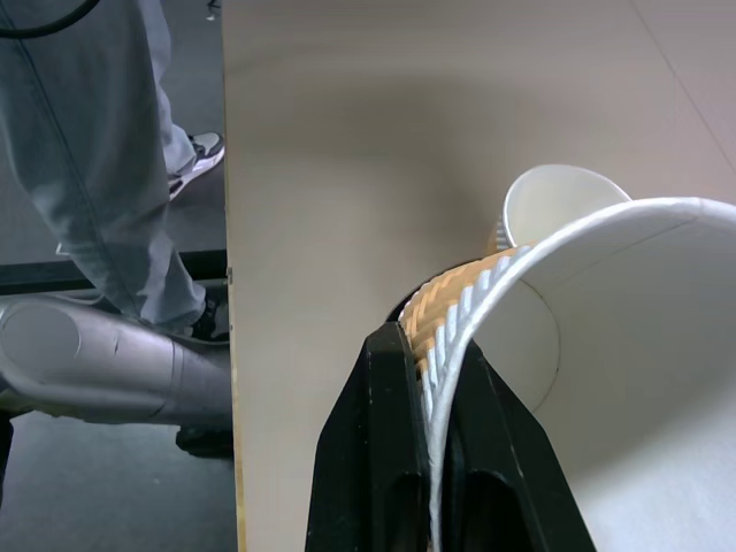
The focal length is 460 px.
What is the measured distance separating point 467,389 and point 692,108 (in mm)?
457

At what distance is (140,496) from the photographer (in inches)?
32.19

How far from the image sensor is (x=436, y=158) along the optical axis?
0.338 metres

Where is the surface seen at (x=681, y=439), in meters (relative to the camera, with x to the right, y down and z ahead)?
(0.074, 0.038, 0.105)

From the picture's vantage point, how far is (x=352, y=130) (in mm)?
342

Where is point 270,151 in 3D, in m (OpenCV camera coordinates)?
(-0.065, -0.090, 0.327)

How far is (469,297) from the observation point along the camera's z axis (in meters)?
0.072

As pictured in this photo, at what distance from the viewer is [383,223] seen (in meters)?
0.311

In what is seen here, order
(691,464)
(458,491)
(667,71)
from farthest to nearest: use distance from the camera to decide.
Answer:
1. (667,71)
2. (691,464)
3. (458,491)

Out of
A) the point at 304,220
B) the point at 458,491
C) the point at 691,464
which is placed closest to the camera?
the point at 458,491

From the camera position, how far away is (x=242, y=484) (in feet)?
0.768

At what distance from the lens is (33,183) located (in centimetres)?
56.1

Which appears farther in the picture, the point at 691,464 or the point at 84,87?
the point at 84,87

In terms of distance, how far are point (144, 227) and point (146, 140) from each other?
14.1 centimetres

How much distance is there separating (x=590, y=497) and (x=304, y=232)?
0.229m

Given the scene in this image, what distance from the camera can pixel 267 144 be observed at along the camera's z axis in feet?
1.080

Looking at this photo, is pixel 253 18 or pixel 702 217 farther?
pixel 253 18

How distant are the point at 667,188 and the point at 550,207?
0.580 ft

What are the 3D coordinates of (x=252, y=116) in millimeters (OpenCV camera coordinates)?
(-81, -119, 338)

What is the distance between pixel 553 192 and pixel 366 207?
12.3 centimetres

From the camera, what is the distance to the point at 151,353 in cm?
41.7

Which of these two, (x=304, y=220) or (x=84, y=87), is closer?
(x=304, y=220)

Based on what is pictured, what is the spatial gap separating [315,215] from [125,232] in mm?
480
